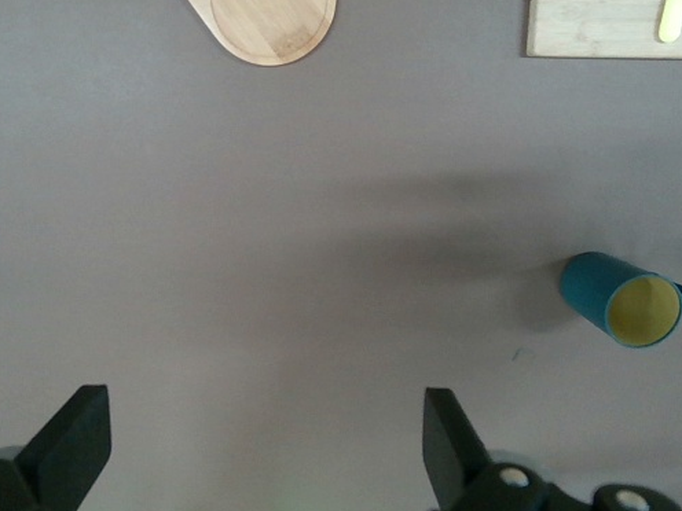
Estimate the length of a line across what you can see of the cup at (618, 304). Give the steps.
Physical size: about 7.7 cm
Endpoints: (606, 333), (636, 266)
Size in the image = sqrt((636 - 606)^2 + (333 - 266)^2) = 73 px
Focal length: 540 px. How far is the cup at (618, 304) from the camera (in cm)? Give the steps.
Distance = focal length * physical size / size in the image = 540 * 7.7 / 73 = 57.0 cm
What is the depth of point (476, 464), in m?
0.114
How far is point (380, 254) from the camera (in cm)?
61.9
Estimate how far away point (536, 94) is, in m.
0.589
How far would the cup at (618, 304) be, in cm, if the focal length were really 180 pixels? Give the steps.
Distance = focal length * physical size / size in the image = 180 * 7.7 / 73 = 19.0 cm
